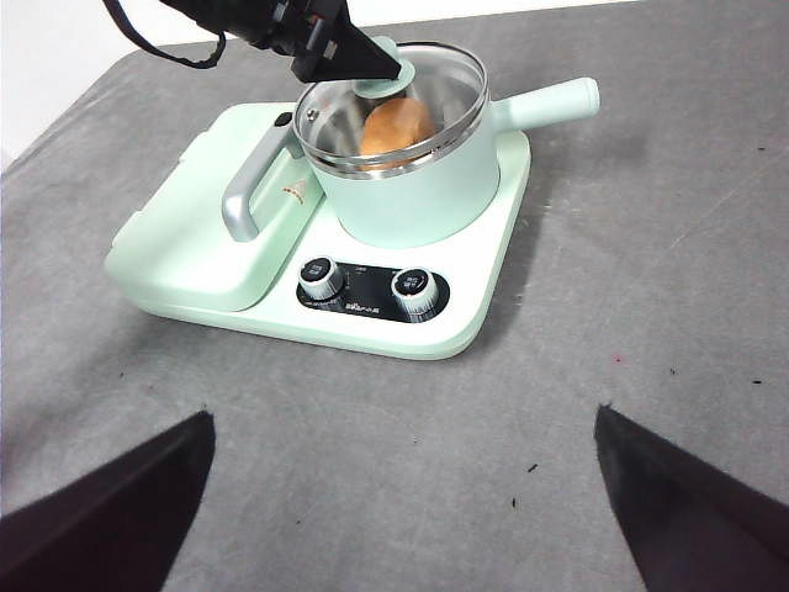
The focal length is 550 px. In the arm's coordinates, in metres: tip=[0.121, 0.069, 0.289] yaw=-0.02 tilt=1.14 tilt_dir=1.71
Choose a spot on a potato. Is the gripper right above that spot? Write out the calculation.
Potato: pixel (398, 126)
Spot straight below the gripper: below the picture
Offset right in the picture ~ -0.043 m
Offset up in the picture ~ 0.329 m
Picture right, in the arm's axes = (cos(yaw), sin(yaw)) = (cos(-0.02), sin(-0.02)) = (1.000, -0.020)
Picture up, in the arm's axes = (-sin(yaw), cos(yaw)) = (0.020, 1.000)
Move = offset right * picture right + offset up * picture up = -0.043 * (1.000, -0.020) + 0.329 * (0.020, 1.000) = (-0.036, 0.330) m
Target = tip + move = (0.121, 0.069) + (-0.036, 0.330) = (0.085, 0.399) m
Length of the move = sqrt((-0.036)**2 + 0.330**2) = 0.332 m
Lined up (within 0.02 m)? 0.332 >= 0.02, so no
